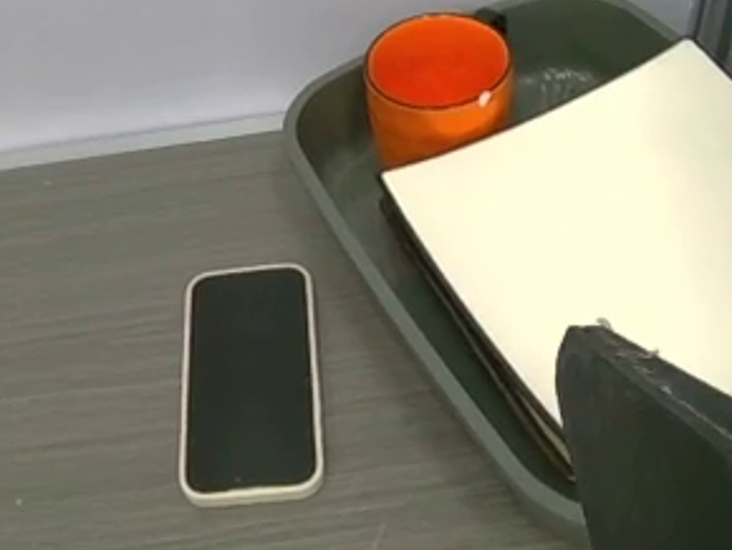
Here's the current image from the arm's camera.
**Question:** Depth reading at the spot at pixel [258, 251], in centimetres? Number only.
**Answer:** 62.3

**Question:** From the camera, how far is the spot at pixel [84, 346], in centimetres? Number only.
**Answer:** 58.4

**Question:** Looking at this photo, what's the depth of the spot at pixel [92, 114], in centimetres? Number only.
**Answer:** 69.7

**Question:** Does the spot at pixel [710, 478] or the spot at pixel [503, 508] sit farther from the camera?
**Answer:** spot at pixel [503, 508]

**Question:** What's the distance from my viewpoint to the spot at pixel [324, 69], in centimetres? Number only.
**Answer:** 69.3

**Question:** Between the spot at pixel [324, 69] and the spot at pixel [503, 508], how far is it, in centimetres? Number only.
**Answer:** 33.7

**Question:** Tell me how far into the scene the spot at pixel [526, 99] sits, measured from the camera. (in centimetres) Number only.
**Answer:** 65.1

